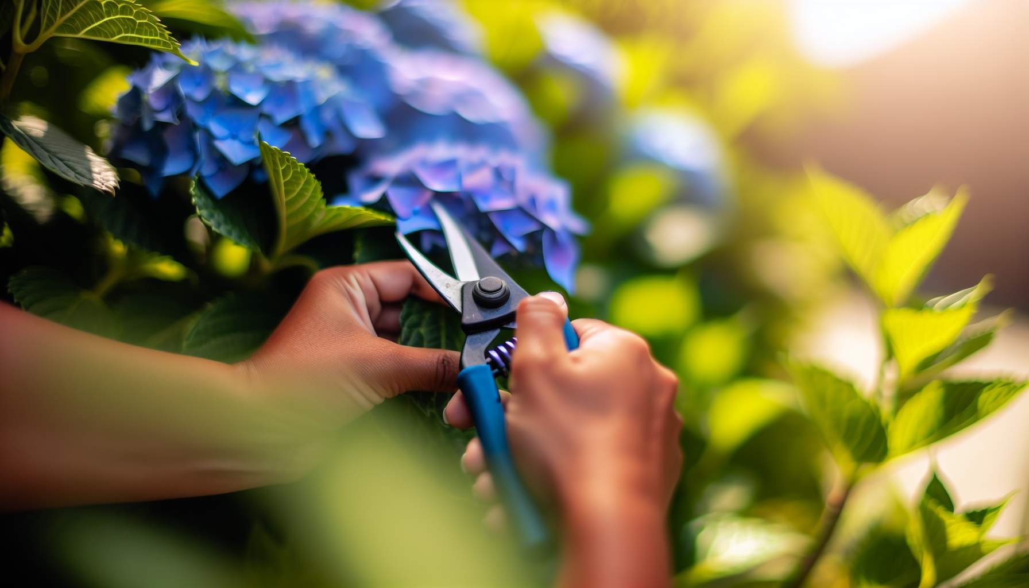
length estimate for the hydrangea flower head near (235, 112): 15.6 centimeters
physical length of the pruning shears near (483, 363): 20.8 centimeters
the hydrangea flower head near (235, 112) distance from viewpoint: 46.8 centimeters
